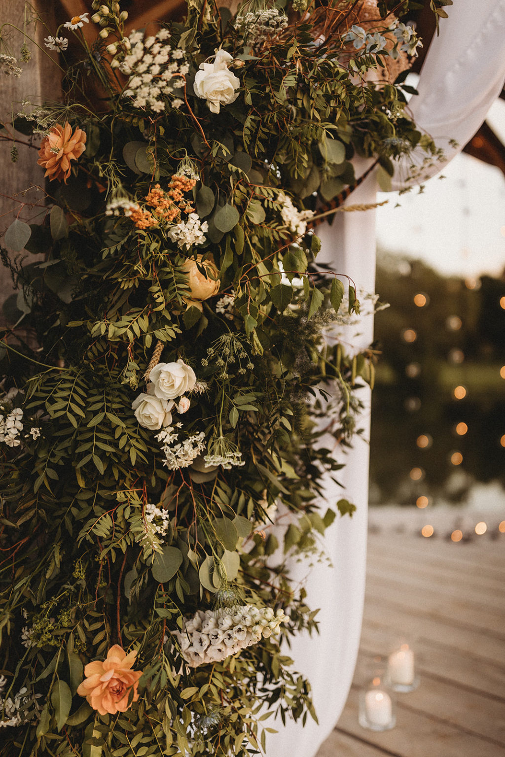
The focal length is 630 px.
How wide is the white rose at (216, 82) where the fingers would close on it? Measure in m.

about 0.048 meters

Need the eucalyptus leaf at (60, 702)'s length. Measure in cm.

about 5.5 centimeters

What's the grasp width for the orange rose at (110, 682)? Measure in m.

about 0.072 meters

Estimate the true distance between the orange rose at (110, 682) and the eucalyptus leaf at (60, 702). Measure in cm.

about 5.6 centimeters

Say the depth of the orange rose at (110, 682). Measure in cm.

about 68.1 centimeters

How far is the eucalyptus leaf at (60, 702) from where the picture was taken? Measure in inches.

about 26.7 inches

